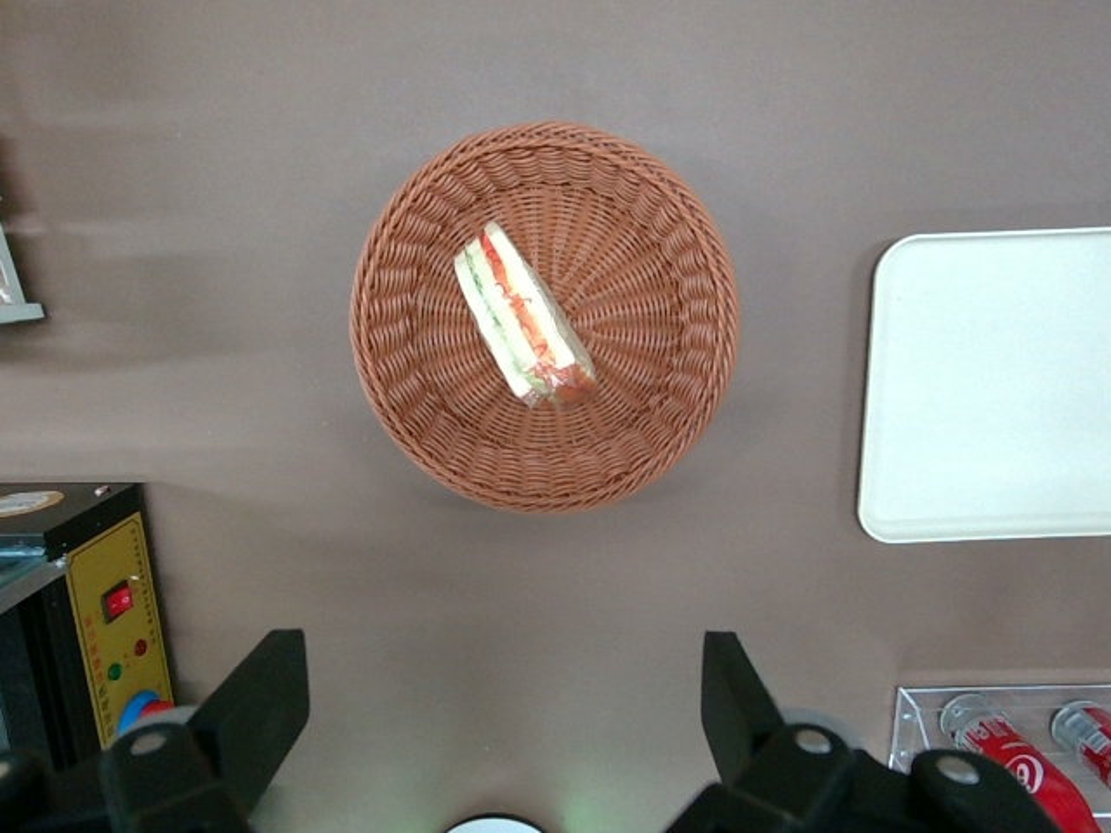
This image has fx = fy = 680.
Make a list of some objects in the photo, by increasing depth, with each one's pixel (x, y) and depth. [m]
wrapped sandwich: [540, 358]; 0.439 m
black and yellow machine: [84, 651]; 0.518 m
round wicker basket: [637, 264]; 0.529 m
light gray plastic object: [14, 306]; 0.531 m
white round object: [18, 504]; 0.545 m
white rectangular tray: [988, 403]; 0.569 m
red soda bottle: [972, 722]; 0.602 m
white rectangular tray: [1030, 708]; 0.633 m

